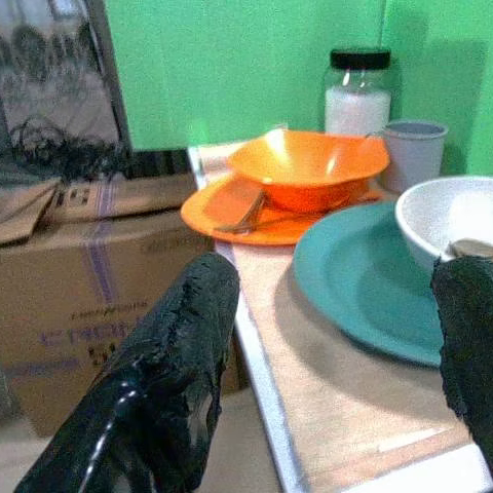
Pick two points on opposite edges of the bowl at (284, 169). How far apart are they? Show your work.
Physical size ≈ 16.3 cm
Edge pixels: (230, 166), (373, 176)
Size in pixels = sqrt((373 - 230)^2 + (176 - 166)^2) = 143 px
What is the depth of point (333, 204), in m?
0.476
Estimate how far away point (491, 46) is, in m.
0.489
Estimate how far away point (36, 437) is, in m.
0.994
